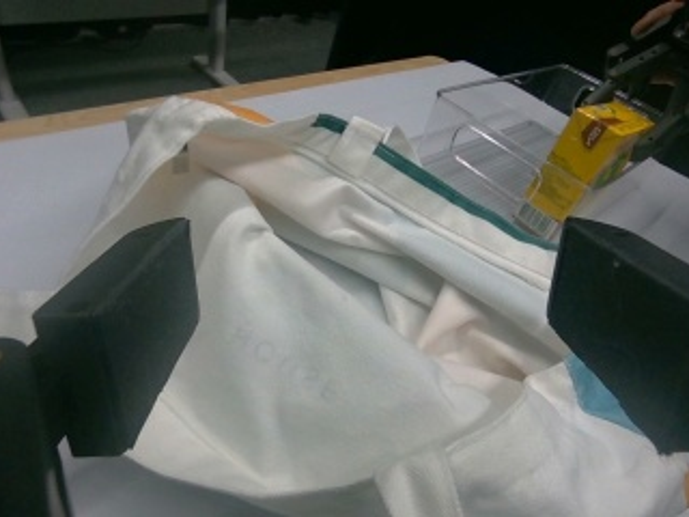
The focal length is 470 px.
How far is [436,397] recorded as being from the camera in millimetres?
186

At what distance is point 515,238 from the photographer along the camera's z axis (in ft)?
1.044

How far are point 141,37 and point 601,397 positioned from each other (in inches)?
93.09

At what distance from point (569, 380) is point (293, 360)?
13.3cm

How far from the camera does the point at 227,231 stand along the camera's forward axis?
0.728ft

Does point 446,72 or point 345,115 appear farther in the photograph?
point 446,72

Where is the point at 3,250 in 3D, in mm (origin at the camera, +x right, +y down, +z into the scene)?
(-209, -5, 285)

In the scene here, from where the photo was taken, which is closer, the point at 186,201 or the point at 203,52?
the point at 186,201

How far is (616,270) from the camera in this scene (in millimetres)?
83

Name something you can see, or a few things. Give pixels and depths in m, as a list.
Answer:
- bag (319,324): 0.201 m

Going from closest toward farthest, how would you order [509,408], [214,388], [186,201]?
[509,408]
[214,388]
[186,201]

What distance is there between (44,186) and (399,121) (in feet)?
1.193

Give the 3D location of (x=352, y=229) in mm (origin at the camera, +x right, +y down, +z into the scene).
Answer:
(5, -19, 303)

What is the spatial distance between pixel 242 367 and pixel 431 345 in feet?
0.397

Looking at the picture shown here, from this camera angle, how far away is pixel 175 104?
8.52 inches

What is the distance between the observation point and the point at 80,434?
0.238 feet

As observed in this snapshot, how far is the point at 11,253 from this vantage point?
285 mm

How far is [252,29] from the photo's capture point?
2490mm
